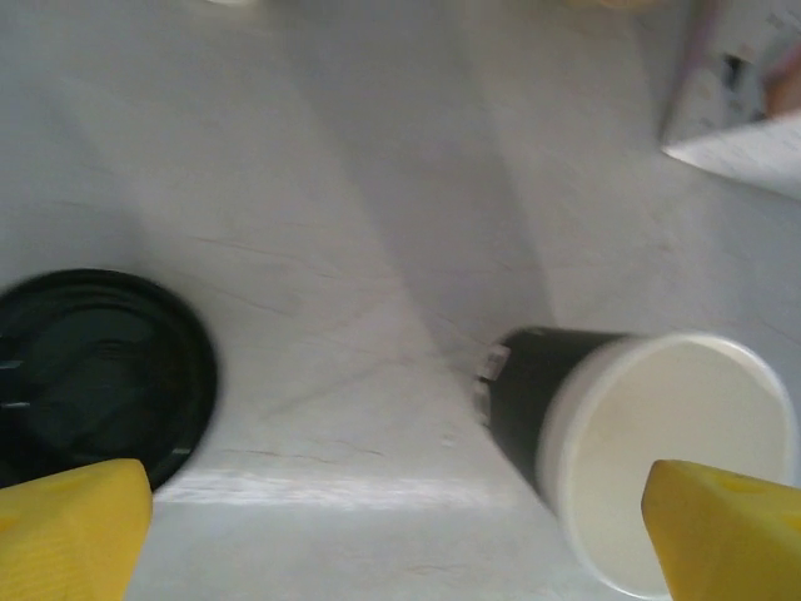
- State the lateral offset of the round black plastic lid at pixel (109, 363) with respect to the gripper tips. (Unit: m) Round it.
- Roughly 0.12 m to the left for the round black plastic lid at pixel (109, 363).
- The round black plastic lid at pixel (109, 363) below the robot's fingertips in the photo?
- No.
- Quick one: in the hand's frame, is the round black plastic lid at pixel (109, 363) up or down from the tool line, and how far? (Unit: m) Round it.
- For the arm to point straight at the round black plastic lid at pixel (109, 363), its up/down shift in the gripper's frame is 0.04 m down.
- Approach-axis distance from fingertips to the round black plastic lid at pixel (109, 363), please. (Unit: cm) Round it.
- Approx. 10 cm.
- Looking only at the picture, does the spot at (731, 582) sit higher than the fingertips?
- No.
